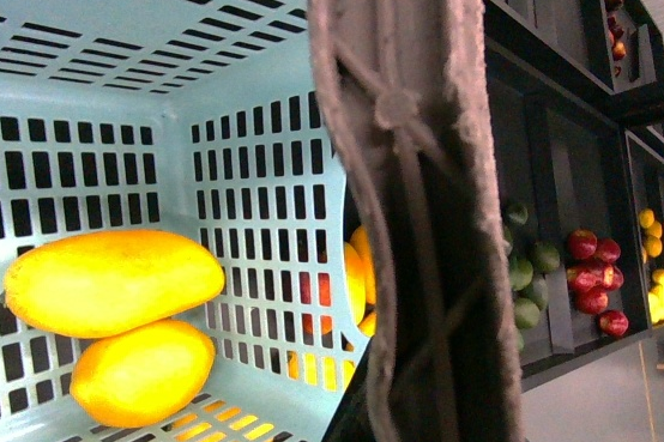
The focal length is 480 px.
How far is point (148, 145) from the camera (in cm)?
33.1
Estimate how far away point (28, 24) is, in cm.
20.3
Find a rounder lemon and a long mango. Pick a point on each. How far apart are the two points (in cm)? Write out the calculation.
Rounder lemon: pixel (142, 370), depth ≈ 27.7 cm
Long mango: pixel (114, 283), depth ≈ 26.1 cm
Offset across the image ≈ 5.3 cm
Depth offset = 27.7 - 26.1 = 1.6 cm
Distance = √(offset across the image² + depth offset²) = √(5.3² + 1.6²) = 5.5 cm
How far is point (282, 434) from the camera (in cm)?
28.1
